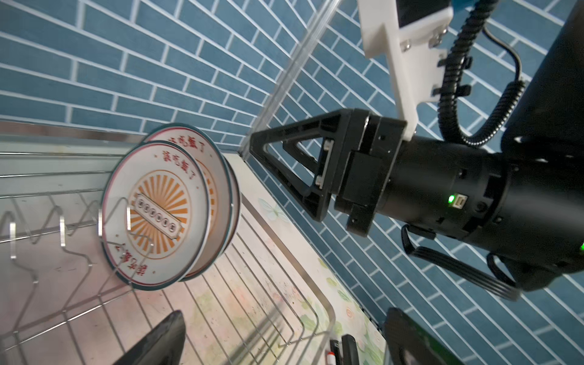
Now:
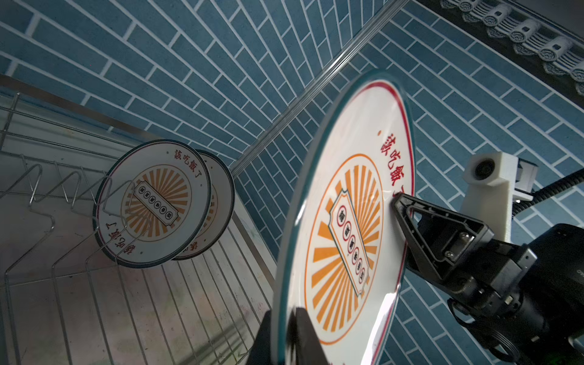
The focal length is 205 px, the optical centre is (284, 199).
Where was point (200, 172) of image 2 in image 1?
[193, 172]
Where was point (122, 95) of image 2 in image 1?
[103, 96]
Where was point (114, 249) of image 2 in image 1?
[127, 272]
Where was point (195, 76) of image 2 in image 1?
[173, 51]
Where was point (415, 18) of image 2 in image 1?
out of view
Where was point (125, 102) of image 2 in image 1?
[109, 104]
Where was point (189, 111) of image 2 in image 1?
[180, 94]
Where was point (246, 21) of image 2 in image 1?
out of view
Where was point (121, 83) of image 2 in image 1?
[97, 83]
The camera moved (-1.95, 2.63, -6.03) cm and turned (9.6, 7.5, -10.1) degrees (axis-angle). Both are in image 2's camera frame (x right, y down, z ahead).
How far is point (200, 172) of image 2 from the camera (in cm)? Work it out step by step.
Same point in image 1: (193, 172)
Lens distortion: small
With the camera's turn undone = (193, 172) rotated by (-9.6, -7.5, 10.1) degrees = (164, 187)
Disparity in x = 164 − 200 = -36 px
Pixels from centre = 164 − 284 = -120 px
Depth = (focal length × move right − pixels from centre × move ahead) / disparity = (205 × (-1.95) − (-120) × (-6.03)) / (-36) = (-399.75 − 723.6) / (-36) = -1123.35 / (-36) = 31.2 cm
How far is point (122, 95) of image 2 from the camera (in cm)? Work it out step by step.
Same point in image 1: (103, 96)
Lens distortion: small, but non-square pixels can throw off triangulation
Depth by eye ≈ 44.3 cm
